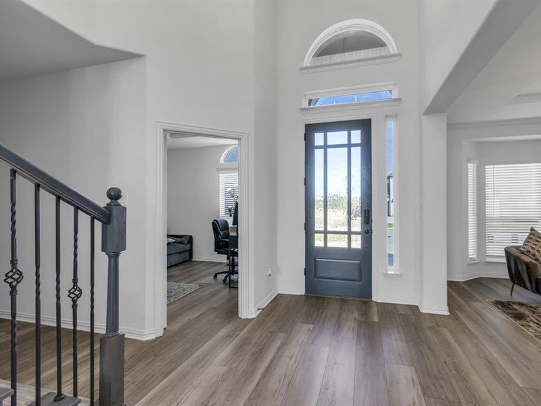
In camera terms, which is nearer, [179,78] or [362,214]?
[179,78]

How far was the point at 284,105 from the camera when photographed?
4.11 metres

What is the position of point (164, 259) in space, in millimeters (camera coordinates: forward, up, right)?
(3008, -566, -1058)

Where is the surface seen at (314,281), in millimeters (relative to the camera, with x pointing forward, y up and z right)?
(4004, -1069, 603)

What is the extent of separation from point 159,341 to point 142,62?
8.63 ft

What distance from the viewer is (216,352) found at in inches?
99.9

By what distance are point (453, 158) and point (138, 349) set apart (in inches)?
199

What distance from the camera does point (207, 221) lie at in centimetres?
683

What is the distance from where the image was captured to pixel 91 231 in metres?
1.51

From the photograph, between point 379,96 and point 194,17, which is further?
point 379,96

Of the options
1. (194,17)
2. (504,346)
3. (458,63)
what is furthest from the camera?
(194,17)

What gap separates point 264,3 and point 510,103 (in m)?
3.38

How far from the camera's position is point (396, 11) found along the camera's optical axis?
144 inches

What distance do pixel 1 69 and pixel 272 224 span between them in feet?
10.8

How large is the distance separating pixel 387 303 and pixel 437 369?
147 centimetres

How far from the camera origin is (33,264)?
326 centimetres

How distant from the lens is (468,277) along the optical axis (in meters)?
4.74

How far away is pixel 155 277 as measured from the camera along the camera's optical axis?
9.50ft

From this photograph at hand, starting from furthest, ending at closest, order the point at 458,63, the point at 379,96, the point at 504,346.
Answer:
the point at 379,96 > the point at 504,346 > the point at 458,63

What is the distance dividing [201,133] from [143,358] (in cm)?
214

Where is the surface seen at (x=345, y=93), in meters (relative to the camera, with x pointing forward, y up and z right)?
(3.89, 1.47, 1.01)

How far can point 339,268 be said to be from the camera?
3.90 metres

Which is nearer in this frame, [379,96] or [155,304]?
[155,304]
